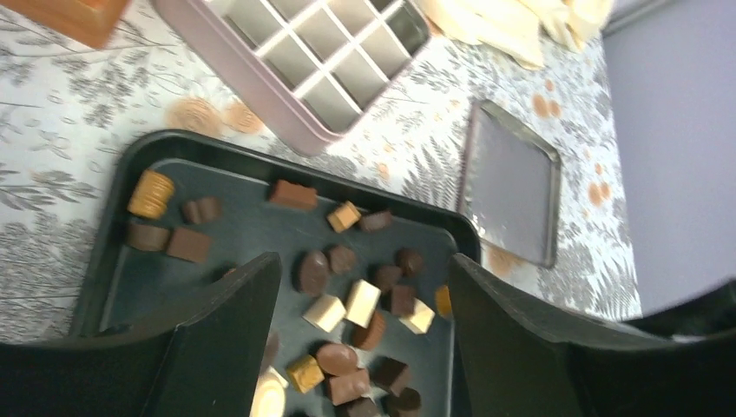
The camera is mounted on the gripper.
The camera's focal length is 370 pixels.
The distance between the camera and the spot at 362,392 comes out to 312 mm.
From the lens, the spot at 706,152 is about 636 mm away.
The direct distance between the spot at 706,152 and the spot at 535,47 works out to 376 mm.
